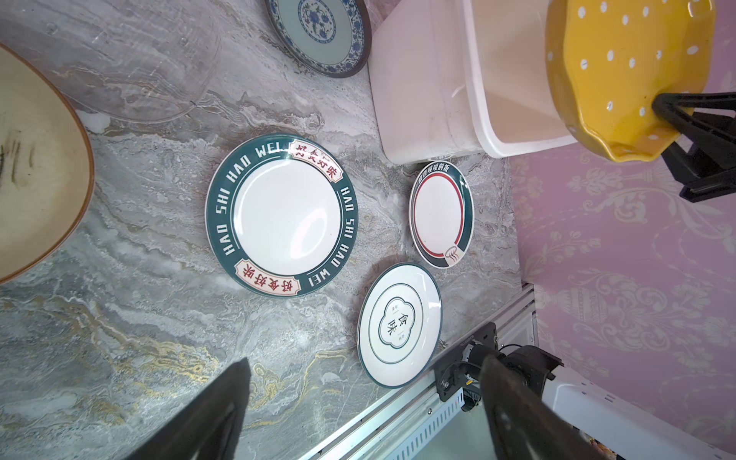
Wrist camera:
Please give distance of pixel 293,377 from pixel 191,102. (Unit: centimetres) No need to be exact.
31 centimetres.
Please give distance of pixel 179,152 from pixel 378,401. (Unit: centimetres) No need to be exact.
41 centimetres.
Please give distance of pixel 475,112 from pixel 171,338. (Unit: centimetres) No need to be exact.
36 centimetres.
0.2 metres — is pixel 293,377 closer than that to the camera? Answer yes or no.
No.
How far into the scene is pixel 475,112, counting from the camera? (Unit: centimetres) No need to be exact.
25 centimetres.
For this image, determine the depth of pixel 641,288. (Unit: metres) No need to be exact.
0.54 metres.
